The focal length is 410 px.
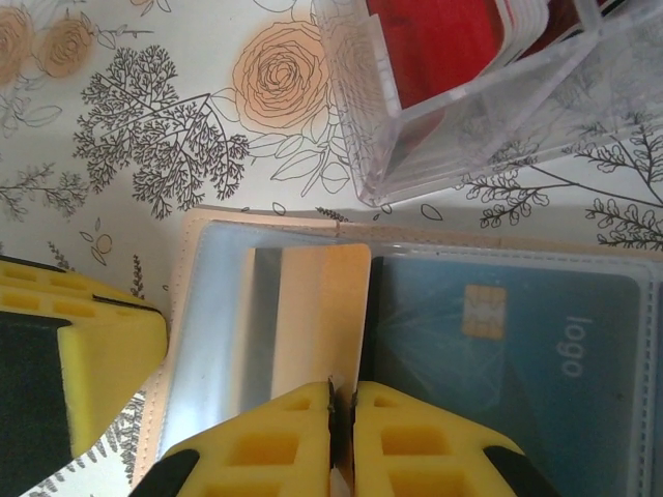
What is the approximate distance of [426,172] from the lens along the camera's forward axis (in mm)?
113

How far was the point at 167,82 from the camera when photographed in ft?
0.495

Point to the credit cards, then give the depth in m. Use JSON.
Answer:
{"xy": [445, 41], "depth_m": 0.072}

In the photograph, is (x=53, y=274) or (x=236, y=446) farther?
(x=53, y=274)

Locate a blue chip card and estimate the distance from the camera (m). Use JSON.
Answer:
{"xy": [518, 352], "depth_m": 0.081}

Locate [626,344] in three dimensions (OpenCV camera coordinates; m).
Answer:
(0.053, 0.018, 0.073)

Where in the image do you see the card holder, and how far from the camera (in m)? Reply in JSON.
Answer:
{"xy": [218, 331], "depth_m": 0.132}

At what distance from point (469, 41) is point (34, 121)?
18.3cm

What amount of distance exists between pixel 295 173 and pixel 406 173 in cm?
3.7

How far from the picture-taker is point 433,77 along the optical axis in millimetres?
75

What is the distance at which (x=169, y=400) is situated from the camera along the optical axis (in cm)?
13.4

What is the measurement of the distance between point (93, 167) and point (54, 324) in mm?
85

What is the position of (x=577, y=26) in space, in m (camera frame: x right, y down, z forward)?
(0.038, -0.035, 0.063)

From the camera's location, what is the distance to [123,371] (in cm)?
11.2

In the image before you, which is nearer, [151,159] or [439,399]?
[439,399]

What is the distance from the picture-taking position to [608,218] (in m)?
0.102

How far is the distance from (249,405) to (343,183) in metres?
0.073

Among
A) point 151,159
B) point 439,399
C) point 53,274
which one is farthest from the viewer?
point 151,159

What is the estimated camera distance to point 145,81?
154 mm

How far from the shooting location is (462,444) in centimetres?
6.3
